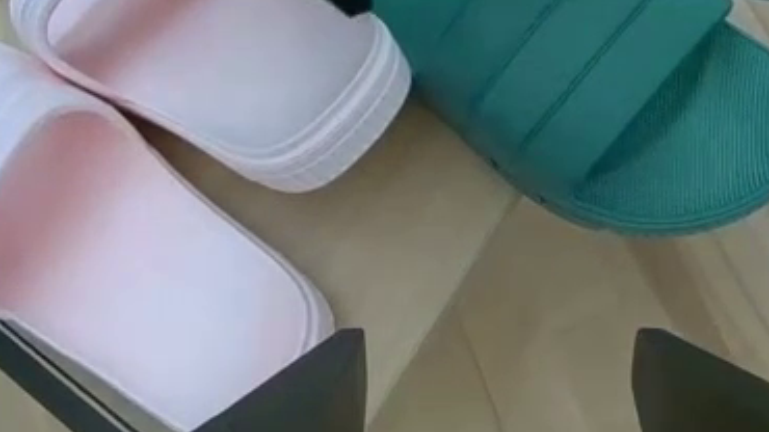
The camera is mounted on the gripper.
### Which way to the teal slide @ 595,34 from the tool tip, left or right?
right

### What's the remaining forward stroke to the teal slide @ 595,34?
155 millimetres

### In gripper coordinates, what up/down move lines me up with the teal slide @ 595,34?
up 39 millimetres

